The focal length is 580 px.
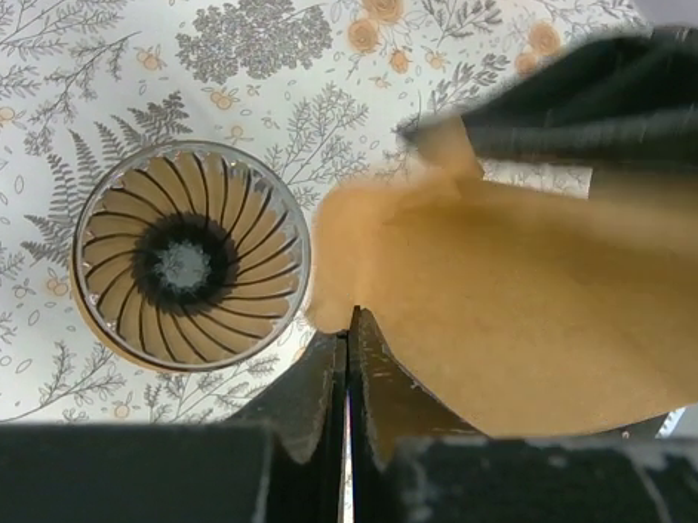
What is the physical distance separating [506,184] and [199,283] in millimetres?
229

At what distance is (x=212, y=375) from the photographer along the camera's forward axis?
0.430 meters

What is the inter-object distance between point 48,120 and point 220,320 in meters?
0.204

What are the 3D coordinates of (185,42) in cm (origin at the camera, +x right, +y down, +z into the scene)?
(-12.6, -16.9, 44.4)

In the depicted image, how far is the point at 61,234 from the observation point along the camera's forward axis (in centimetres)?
40.0

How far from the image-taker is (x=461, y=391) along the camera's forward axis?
0.150 m

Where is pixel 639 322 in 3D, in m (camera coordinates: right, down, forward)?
(0.076, 0.016, 0.150)

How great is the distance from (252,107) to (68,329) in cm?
21.3

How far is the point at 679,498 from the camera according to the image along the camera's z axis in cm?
3.1

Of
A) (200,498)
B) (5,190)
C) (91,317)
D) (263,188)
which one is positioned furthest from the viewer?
(5,190)

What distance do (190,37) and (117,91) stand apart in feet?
0.233

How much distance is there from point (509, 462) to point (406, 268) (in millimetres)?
120

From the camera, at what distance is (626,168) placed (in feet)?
0.470

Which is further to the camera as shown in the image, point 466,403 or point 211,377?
point 211,377

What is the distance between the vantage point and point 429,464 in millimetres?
33

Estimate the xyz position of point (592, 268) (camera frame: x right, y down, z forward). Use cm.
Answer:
(6.4, 0.2, 15.1)

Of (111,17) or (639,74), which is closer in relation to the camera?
(639,74)

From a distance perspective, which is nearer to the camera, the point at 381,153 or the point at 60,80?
the point at 60,80

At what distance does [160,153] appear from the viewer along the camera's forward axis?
0.279 meters

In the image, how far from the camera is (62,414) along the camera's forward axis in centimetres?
39.1

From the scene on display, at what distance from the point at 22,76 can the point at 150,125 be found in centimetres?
8.9

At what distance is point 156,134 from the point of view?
16.91 inches

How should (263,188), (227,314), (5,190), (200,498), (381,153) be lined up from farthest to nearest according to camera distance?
(381,153)
(5,190)
(227,314)
(263,188)
(200,498)
